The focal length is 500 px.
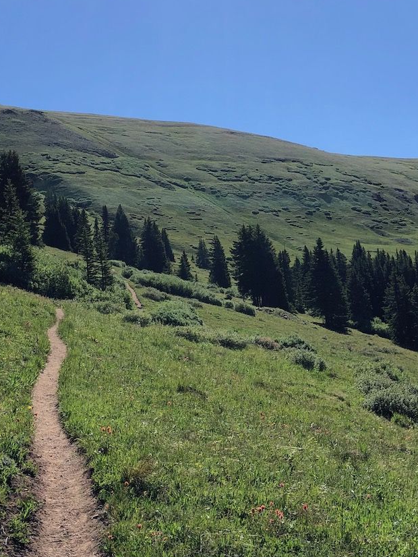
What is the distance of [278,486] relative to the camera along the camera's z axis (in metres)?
11.6

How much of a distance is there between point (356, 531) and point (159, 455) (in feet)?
14.9

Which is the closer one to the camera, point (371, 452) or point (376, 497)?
point (376, 497)

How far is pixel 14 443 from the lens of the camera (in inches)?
448

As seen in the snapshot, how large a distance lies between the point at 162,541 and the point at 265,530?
198 cm

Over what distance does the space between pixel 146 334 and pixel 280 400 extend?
38.0ft

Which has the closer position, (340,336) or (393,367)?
(393,367)

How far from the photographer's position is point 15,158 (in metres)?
76.6

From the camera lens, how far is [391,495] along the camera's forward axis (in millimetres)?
12259

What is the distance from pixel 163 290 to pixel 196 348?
3952cm

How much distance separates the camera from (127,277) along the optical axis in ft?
244

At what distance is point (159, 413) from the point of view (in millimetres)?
15742

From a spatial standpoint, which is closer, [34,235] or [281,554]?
[281,554]

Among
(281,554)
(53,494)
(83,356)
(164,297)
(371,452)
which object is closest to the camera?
(281,554)

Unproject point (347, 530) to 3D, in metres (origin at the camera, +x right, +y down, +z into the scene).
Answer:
(2.60, 4.76, 9.90)

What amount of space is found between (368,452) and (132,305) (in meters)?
35.8

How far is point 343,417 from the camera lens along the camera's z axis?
20.5 metres

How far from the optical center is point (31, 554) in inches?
331

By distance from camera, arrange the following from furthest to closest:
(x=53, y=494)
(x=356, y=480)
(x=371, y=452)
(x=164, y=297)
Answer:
(x=164, y=297) → (x=371, y=452) → (x=356, y=480) → (x=53, y=494)

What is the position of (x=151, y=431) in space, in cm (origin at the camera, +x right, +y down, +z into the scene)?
(-160, 414, 1382)

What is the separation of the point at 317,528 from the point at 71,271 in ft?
141

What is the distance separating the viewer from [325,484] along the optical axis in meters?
12.4

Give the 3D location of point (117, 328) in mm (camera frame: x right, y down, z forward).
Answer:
(-5717, 3060, 30990)
